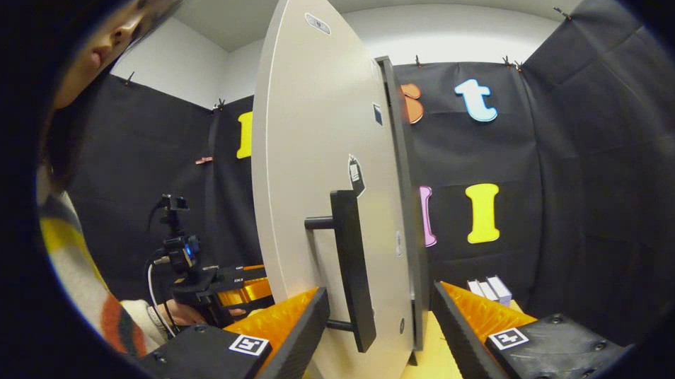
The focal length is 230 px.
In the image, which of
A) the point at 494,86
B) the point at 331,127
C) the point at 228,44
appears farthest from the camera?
the point at 228,44

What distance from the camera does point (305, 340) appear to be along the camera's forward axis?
9.1 cm

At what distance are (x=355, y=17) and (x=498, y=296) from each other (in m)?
1.883

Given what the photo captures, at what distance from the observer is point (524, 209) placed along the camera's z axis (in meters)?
0.714

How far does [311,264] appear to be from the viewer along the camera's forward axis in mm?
156

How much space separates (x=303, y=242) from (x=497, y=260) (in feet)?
3.133

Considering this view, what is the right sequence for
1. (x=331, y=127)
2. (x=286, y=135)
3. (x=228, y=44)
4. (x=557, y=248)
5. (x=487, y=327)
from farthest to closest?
1. (x=228, y=44)
2. (x=557, y=248)
3. (x=331, y=127)
4. (x=286, y=135)
5. (x=487, y=327)

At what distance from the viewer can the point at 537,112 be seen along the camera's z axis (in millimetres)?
679

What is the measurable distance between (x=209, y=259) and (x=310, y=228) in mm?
1206

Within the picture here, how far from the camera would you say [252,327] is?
90 millimetres

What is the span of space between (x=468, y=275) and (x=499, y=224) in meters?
0.280

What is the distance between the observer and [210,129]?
120.7cm

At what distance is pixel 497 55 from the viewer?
0.837m

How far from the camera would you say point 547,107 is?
24.04 inches

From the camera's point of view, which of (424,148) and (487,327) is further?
(424,148)

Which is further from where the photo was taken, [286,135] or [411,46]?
[411,46]

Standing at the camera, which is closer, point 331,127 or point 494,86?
point 331,127

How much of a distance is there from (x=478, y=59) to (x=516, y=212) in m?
0.960

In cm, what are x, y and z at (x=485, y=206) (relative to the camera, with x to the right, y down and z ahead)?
(60.3, 8.5, 78.2)

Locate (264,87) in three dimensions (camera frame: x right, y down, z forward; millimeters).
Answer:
(-55, -81, 141)

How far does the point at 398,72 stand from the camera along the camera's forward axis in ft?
3.160

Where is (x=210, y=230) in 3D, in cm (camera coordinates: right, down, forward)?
(-72.0, 25.5, 111.4)

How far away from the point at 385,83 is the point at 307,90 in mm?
324
